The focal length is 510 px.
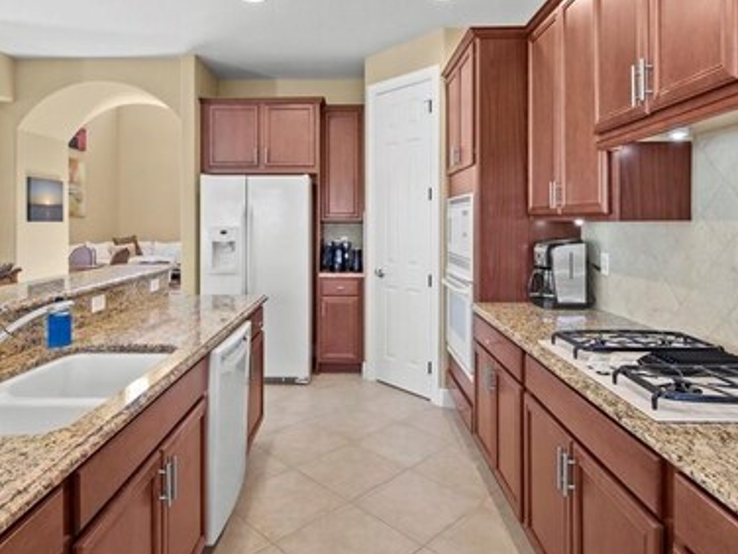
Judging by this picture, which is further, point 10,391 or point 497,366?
point 497,366

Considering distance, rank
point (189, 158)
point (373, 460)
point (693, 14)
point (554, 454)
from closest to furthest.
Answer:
point (693, 14)
point (554, 454)
point (373, 460)
point (189, 158)

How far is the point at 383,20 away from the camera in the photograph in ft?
11.5

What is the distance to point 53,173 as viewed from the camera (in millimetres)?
5047

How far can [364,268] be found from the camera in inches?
182

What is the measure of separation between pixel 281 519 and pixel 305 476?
0.40 m

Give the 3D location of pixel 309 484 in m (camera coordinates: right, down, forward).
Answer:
(-0.31, 1.04, 2.66)

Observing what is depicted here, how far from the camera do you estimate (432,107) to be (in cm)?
372

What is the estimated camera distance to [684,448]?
1.05 m

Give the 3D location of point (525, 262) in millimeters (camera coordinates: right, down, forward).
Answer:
(857, -92, 2874)

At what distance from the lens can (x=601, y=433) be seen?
138cm

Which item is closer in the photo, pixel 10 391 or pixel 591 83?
pixel 10 391

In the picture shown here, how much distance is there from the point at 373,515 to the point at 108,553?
1456mm

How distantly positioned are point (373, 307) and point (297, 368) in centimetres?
83

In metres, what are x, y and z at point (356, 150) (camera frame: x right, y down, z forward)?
(-0.13, -1.19, 4.67)

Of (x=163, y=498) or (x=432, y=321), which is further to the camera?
(x=432, y=321)

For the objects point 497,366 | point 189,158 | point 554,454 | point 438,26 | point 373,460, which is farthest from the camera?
point 189,158

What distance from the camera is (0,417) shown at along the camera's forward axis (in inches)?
56.1

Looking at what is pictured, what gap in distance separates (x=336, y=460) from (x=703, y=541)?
7.09 feet

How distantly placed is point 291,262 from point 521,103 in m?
2.28

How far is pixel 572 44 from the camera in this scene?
7.16 ft

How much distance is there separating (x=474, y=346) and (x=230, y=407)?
4.56 ft

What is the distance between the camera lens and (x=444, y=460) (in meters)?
2.95
